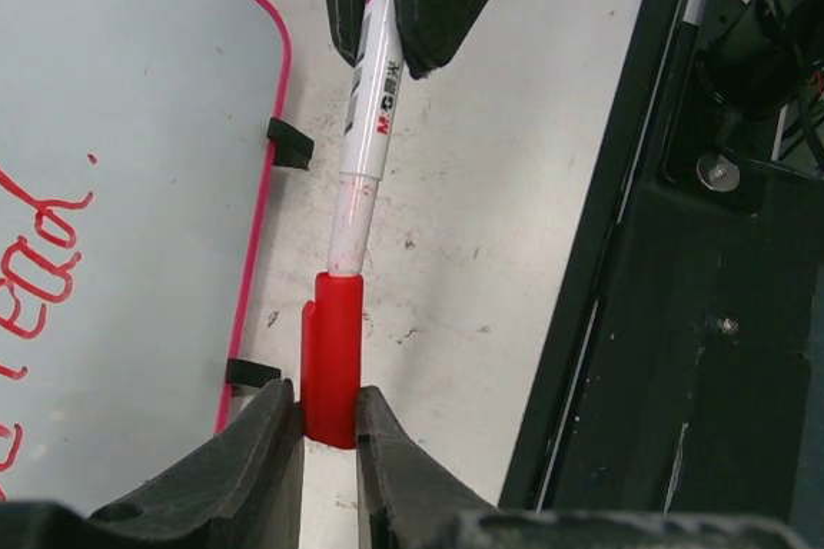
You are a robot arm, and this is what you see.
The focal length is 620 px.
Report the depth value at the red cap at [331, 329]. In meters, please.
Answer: 0.135
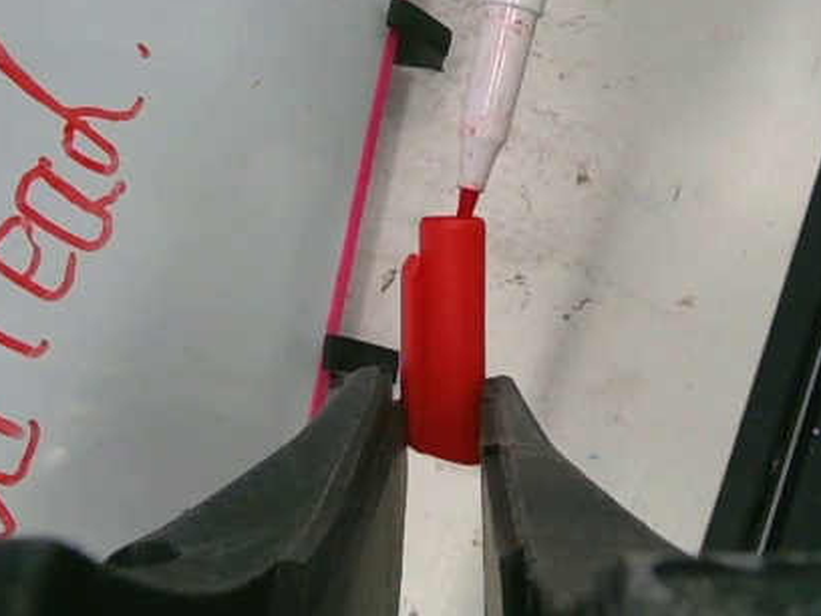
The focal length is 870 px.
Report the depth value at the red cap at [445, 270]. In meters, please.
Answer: 0.135
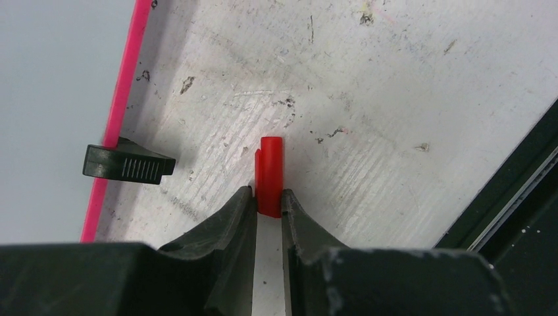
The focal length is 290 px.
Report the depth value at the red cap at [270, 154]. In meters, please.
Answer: 0.135
